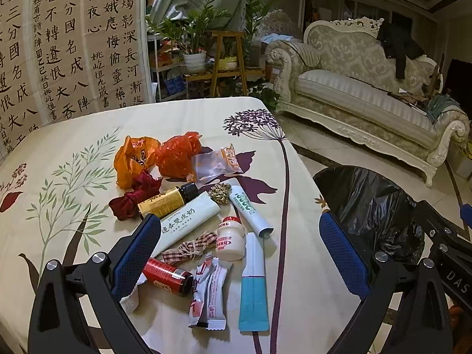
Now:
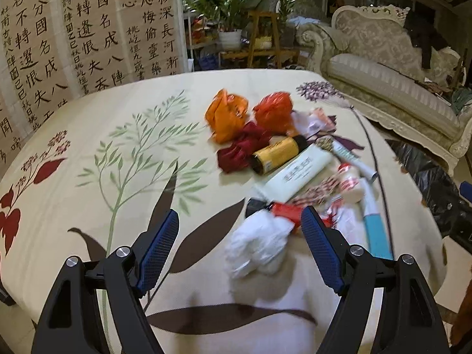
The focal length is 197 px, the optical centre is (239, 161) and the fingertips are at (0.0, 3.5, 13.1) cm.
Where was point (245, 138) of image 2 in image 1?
[139, 187]
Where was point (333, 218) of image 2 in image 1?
[195, 278]
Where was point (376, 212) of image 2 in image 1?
[259, 274]
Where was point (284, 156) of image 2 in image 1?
[167, 207]
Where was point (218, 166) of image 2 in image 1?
[113, 214]
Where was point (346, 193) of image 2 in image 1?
[218, 252]
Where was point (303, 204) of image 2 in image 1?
[169, 260]
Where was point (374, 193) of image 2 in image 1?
[265, 249]
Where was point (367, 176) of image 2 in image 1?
[256, 231]
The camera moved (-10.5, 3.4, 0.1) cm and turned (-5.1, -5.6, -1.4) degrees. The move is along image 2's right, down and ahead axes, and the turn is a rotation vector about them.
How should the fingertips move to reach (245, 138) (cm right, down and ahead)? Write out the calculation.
In image 1: (139, 187)
Lens distortion: too large to triangulate
Depth ≈ 22.0 cm
Right of the camera = (x − centre x) × depth ÷ focal length = (245 − 239) × 22.0 ÷ 197 = 0.7 cm
Down from the camera = (y − centre y) × depth ÷ focal length = (138 − 161) × 22.0 ÷ 197 = -2.6 cm
Offset = (right, down, depth) − fingertips = (0.7, -2.6, 22.0) − (0.0, 3.5, 13.1) = (0.7, -6.1, 8.9) cm
Between the fingers? no
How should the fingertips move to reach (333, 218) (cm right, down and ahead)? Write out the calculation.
In image 1: (195, 278)
Lens distortion: too large to triangulate
Depth ≈ 15.3 cm
Right of the camera ≈ 8.2 cm
Down from the camera ≈ 5.1 cm
Offset = (right, down, depth) − fingertips = (8.2, 5.1, 15.3) − (0.0, 3.5, 13.1) = (8.2, 1.6, 2.2) cm
Between the fingers? no
